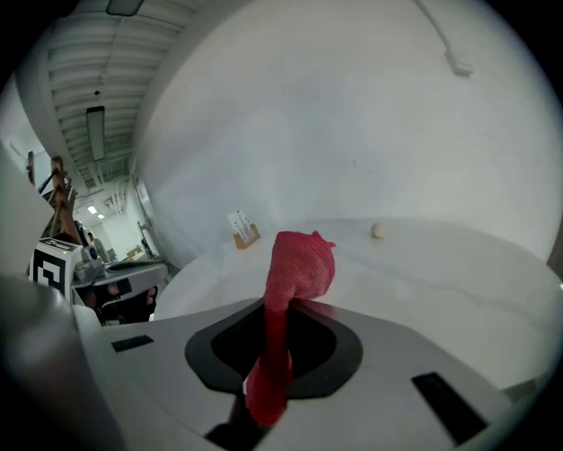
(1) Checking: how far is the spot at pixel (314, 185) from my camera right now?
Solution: Somewhere near 504 millimetres.
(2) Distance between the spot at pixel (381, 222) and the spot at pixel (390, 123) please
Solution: Roughly 328 millimetres.
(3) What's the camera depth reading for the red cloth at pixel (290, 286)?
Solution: I'd estimate 93 millimetres.
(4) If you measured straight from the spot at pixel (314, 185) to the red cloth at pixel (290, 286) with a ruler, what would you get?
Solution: It's about 472 millimetres.
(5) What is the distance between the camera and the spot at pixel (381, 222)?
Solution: The camera is 404 millimetres from the spot at pixel (381, 222).
